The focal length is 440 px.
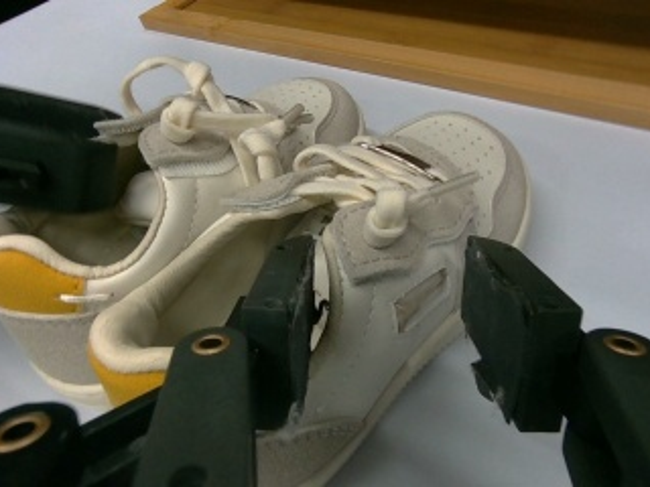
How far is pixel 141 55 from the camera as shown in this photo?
0.330 metres

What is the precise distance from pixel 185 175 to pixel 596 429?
0.321ft

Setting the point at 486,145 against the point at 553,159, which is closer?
the point at 486,145

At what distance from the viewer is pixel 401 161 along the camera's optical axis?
0.118m

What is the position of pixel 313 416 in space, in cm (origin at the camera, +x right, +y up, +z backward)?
(-0.2, -3.5, -8.8)

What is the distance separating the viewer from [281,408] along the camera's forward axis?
73mm

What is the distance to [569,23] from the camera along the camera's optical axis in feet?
0.835

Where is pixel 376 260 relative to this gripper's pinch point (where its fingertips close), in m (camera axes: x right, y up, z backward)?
(-0.005, 0.003, 0.023)

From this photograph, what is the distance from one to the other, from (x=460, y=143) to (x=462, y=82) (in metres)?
0.092

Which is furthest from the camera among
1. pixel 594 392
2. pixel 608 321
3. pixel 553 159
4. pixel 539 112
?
pixel 539 112

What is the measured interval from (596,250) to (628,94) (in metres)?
0.092

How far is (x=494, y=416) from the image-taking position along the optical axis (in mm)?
131

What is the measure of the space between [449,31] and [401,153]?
189 mm

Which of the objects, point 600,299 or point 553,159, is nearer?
point 600,299

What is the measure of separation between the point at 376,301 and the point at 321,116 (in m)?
0.109

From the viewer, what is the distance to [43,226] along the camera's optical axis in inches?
5.48

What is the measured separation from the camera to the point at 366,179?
0.099 meters

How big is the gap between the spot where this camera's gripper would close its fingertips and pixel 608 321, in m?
0.088

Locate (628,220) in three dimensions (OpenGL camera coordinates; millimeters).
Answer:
(119, 9, -165)

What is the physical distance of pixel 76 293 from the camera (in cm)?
11.7

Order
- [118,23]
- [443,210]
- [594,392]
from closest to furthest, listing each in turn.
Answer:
1. [594,392]
2. [443,210]
3. [118,23]

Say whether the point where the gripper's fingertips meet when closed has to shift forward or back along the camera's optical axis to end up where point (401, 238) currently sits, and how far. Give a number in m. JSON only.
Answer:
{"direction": "back", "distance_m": 0.019}

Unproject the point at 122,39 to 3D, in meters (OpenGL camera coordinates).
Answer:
(-0.157, 0.160, -0.352)

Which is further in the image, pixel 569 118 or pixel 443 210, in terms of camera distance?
pixel 569 118

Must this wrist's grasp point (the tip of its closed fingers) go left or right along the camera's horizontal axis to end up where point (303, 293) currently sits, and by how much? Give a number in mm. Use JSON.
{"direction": "left", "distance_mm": 19}

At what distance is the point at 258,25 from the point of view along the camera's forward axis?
0.308 metres

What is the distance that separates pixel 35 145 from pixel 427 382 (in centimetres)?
13.6
